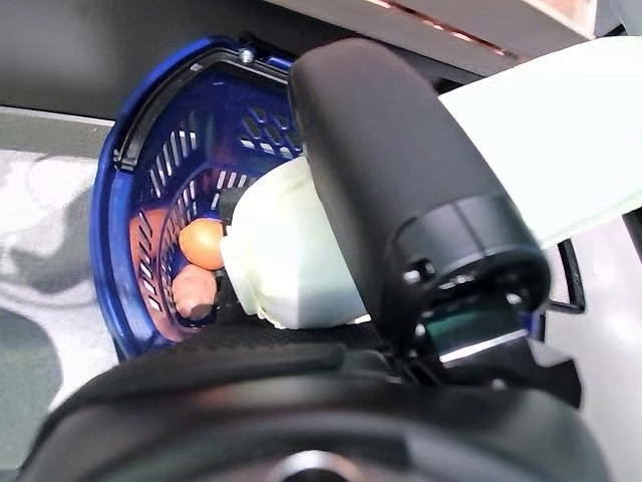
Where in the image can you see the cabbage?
(285, 256)

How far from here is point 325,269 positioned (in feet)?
0.263

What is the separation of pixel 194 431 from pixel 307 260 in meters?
0.045

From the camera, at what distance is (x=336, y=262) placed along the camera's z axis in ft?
0.264

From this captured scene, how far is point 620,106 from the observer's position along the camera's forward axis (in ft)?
0.278

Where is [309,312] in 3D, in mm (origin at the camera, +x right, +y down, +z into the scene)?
(-2, 21, 82)

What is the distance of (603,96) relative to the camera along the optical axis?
3.38 inches

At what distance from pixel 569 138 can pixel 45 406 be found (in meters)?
0.646

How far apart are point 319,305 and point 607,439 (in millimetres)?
961

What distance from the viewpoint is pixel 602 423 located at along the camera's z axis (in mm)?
665

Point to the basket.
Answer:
[151, 152]

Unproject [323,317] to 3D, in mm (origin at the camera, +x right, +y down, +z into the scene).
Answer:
(2, 22, 83)

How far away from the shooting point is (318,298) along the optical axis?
81mm

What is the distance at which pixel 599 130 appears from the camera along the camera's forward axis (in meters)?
0.084

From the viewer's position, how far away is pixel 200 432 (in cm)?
4.5
